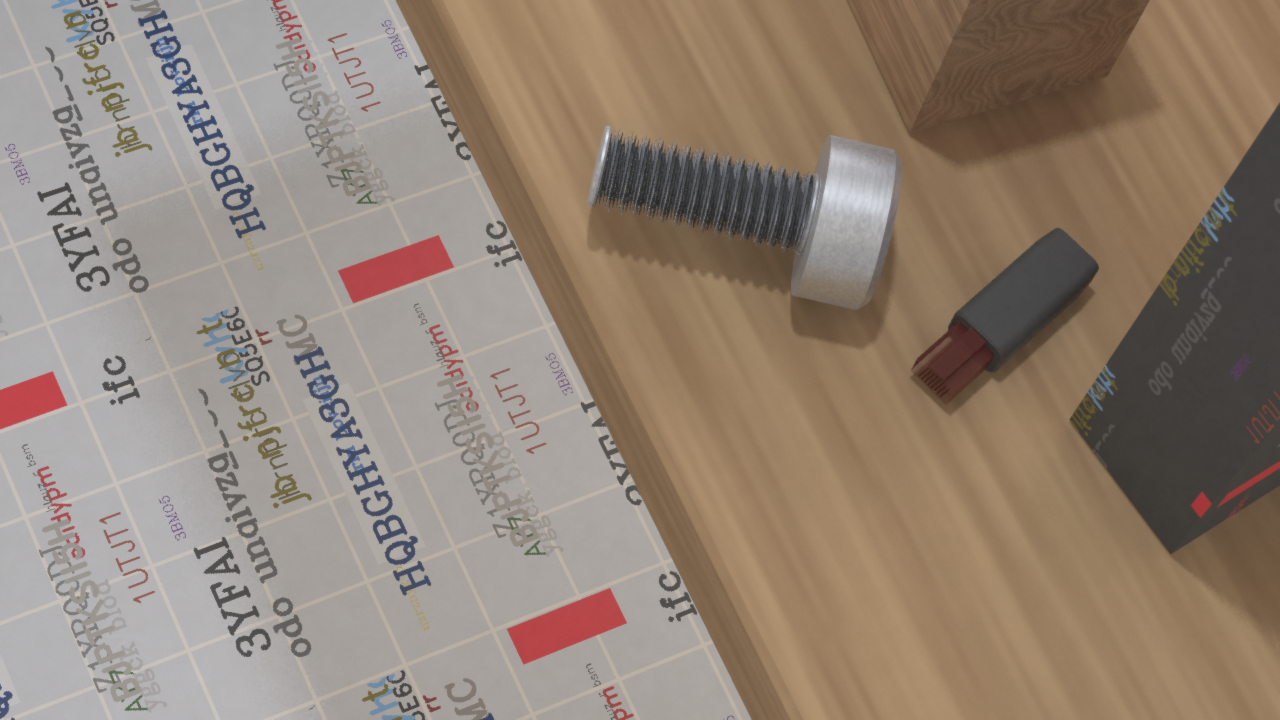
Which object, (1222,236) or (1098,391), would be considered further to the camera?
(1098,391)

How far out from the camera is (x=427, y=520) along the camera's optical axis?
159.8 centimetres

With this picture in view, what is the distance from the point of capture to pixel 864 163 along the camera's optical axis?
0.72 meters

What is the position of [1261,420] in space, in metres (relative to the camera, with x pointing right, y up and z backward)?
(0.131, -0.013, -0.666)

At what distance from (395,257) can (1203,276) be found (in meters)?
1.03

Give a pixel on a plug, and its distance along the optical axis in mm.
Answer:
(1007, 314), 736 mm

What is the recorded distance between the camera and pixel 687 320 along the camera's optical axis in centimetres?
73.7

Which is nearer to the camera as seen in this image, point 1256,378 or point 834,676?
point 1256,378

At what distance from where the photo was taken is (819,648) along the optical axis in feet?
2.32

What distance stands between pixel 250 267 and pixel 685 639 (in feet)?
0.98

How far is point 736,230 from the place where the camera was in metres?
0.73

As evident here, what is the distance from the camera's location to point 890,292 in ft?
2.46

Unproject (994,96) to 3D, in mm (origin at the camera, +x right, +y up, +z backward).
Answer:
(86, 64, -765)

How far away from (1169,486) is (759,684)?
4.04 inches

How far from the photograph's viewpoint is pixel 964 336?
28.86 inches

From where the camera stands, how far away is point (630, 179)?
2.369ft

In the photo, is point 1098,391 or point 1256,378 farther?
point 1098,391

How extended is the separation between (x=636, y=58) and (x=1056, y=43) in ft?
0.33
